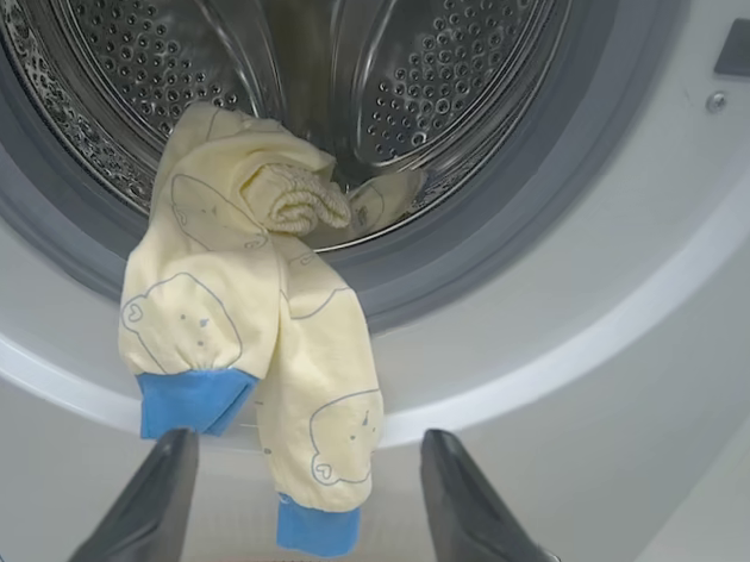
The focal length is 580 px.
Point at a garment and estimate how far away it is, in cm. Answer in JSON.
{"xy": [243, 319], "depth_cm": 31.9}
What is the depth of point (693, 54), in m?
0.235
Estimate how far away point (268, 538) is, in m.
0.445
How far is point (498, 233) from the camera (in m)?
0.291
